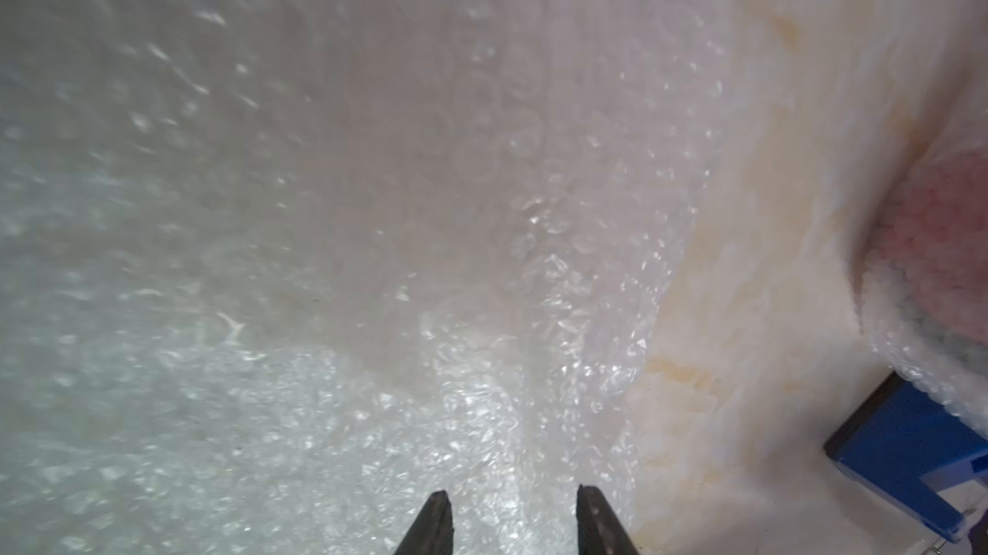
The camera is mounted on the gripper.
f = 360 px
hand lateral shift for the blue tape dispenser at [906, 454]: right by 25.7 centimeters
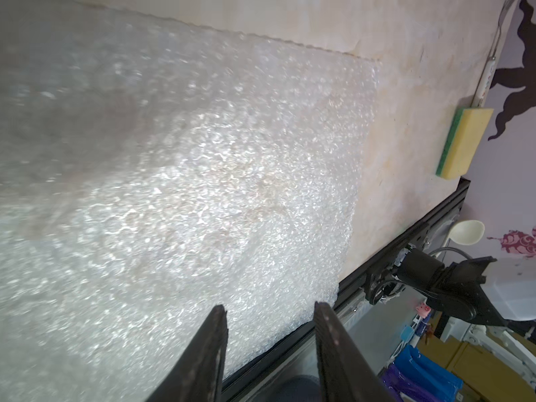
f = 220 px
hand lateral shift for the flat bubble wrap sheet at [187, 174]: left by 5.4 centimeters
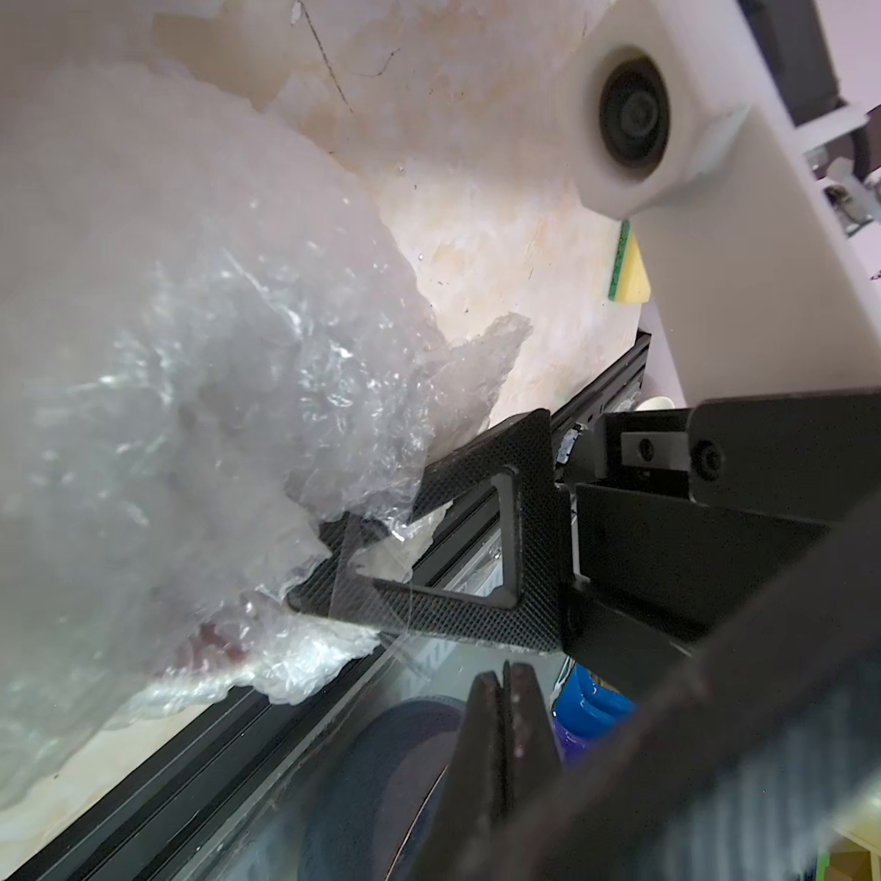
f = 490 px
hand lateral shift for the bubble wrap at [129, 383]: left by 4.8 centimeters
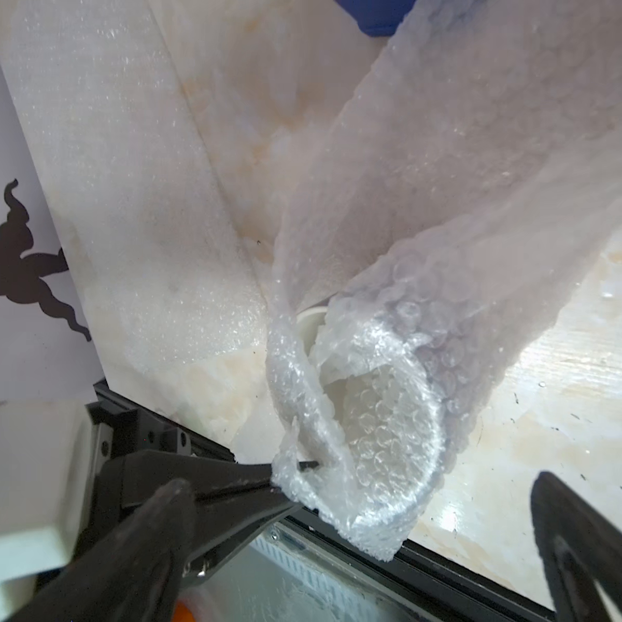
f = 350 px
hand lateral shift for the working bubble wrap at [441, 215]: right by 4.3 centimeters
